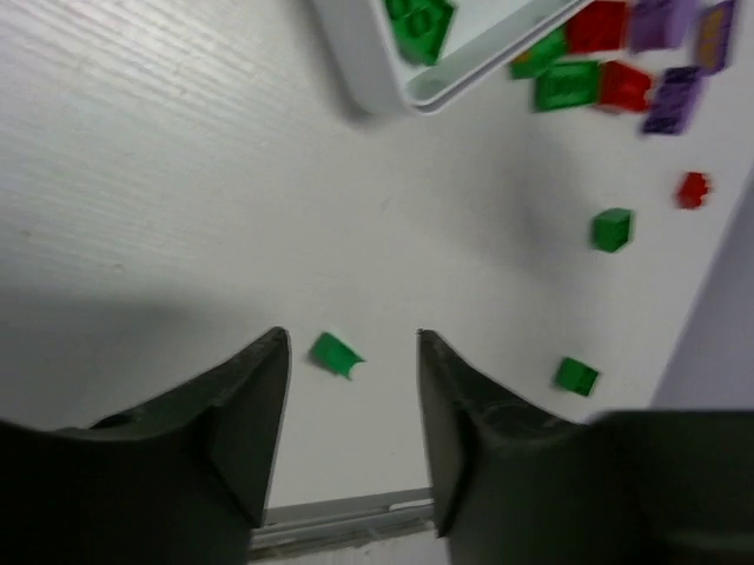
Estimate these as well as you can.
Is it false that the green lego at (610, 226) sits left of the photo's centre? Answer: yes
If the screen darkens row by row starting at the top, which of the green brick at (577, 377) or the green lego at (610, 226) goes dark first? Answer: the green lego
